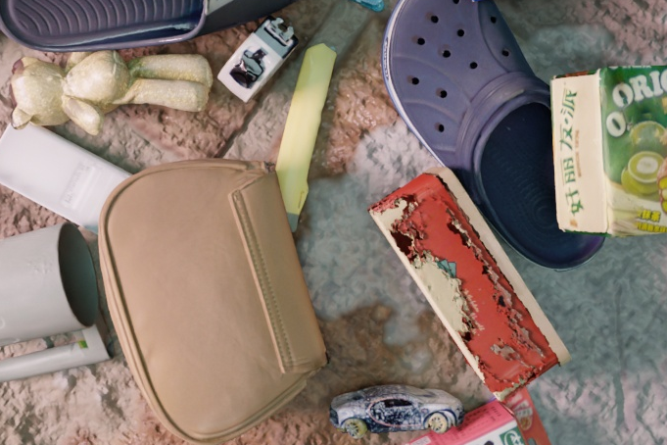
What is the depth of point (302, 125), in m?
0.71
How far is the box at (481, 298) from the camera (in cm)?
67.6
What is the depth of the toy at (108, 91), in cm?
70.2
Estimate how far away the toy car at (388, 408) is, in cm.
69.8
